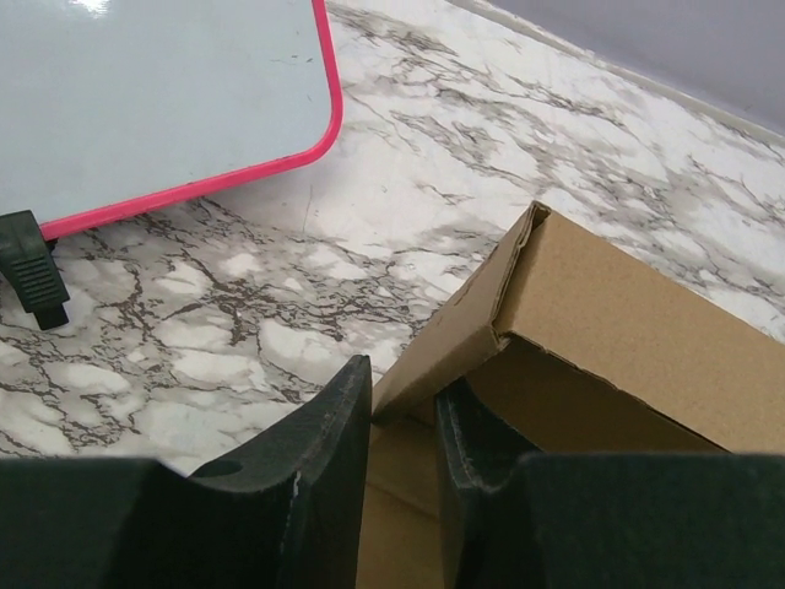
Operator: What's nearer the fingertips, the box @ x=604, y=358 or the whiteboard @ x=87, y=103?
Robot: box
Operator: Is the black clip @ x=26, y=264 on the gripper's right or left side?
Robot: left
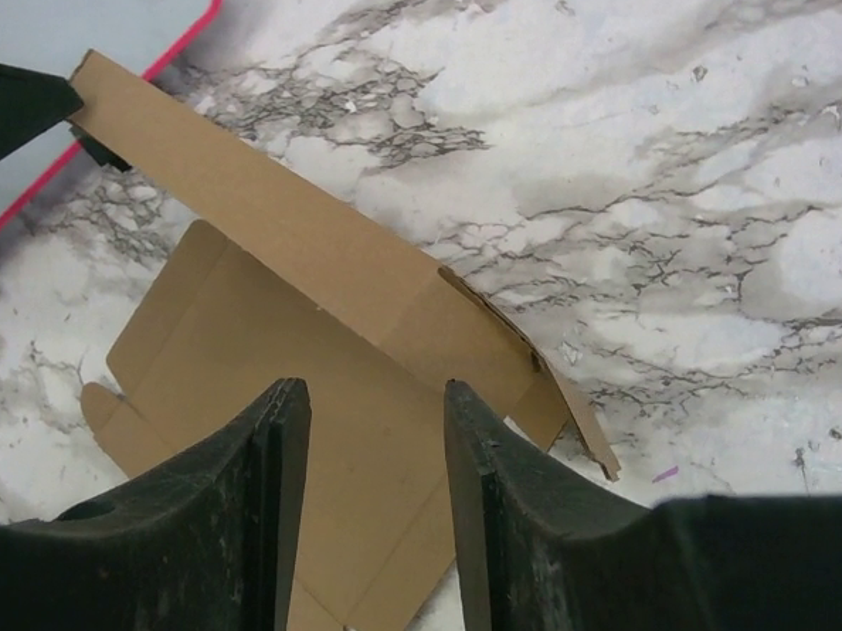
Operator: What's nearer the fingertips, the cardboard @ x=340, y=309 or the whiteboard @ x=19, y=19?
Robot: cardboard
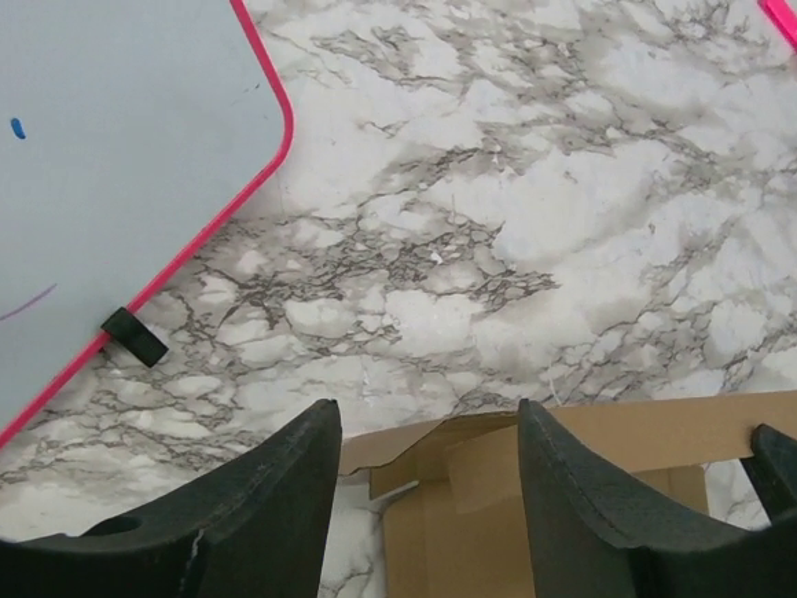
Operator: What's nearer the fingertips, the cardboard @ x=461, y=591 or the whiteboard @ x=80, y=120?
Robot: whiteboard
